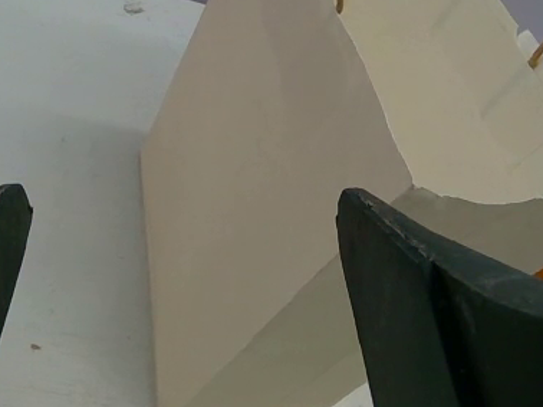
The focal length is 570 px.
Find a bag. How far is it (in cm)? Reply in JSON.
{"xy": [404, 95], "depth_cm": 37.5}
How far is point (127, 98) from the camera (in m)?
0.614
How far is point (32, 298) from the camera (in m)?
0.441
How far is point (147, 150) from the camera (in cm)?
54.3
